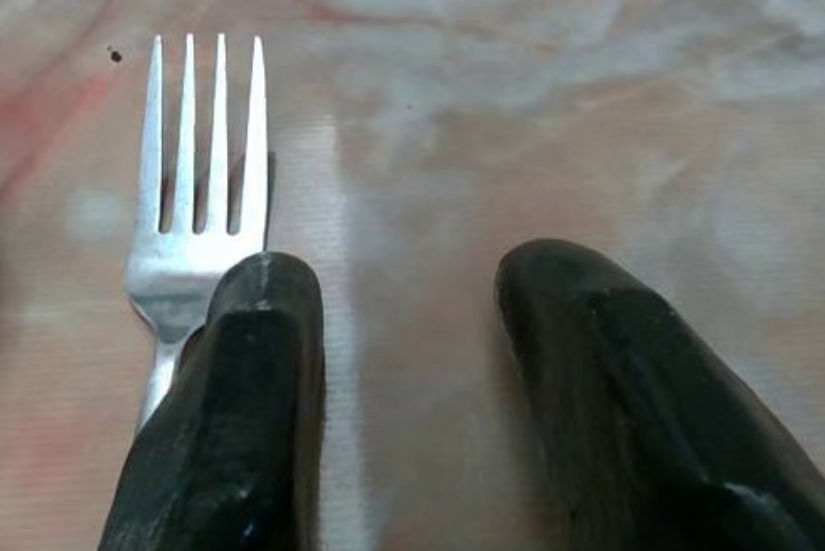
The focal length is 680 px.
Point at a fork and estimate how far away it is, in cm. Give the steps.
Location: (177, 262)
Endpoints: (136, 226), (265, 241)
Size in pixels = √((265 - 136)² + (241 - 226)²) = 130 px
Actual size ≈ 2.3 cm
Distance from the camera = focal length × actual size / size in pixels = 680 × 2.3 / 130 = 12.0 cm
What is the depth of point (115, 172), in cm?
12.6
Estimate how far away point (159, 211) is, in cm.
12.1
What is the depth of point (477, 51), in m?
0.14
